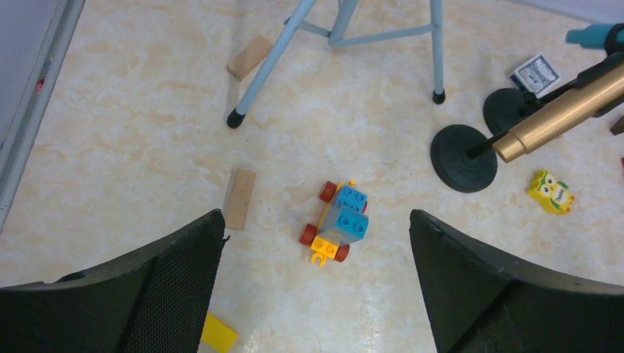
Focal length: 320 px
By my estimate, the toy-block car is 312 mm from the camera.
Looking down the gripper's axis, the fingertips are behind the wooden block by 156 mm.
To bring the tool in line with the toy-block car, nudge it right.
The TCP must translate sideways to align with the wooden block, by 98 mm to the left.
